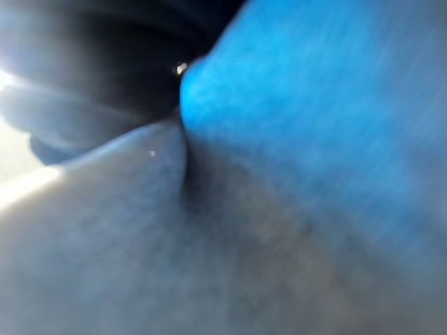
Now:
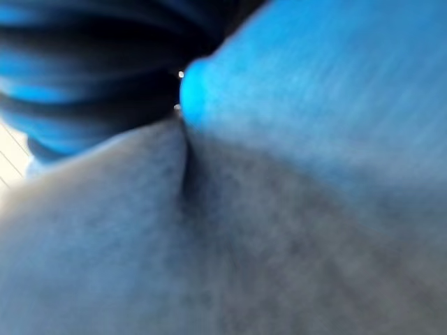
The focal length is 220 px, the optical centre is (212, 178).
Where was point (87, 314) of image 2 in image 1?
out of view
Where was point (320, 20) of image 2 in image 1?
out of view
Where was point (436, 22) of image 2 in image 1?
out of view
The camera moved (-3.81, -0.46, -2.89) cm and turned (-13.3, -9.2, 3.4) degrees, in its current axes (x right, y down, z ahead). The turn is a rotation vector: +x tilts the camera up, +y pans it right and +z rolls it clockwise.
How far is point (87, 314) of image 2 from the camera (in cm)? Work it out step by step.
Same point in image 1: out of view, so can't triangulate
Depth by eye: about 3.6 cm
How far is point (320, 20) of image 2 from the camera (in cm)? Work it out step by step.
Same point in image 1: out of view, so can't triangulate
Depth by eye: about 4.2 cm
